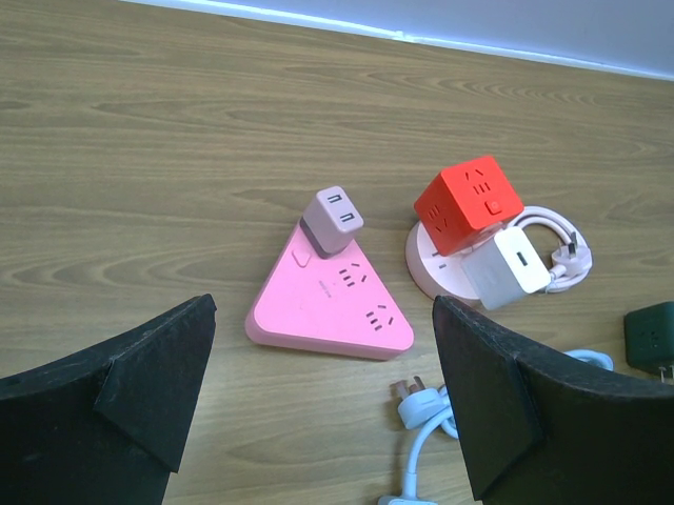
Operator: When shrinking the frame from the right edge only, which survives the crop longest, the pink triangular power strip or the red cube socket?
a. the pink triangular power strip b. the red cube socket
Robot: a
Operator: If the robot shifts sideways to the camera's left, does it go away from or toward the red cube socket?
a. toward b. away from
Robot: b
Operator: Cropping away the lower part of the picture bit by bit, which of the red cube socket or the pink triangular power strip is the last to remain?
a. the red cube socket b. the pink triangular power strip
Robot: a
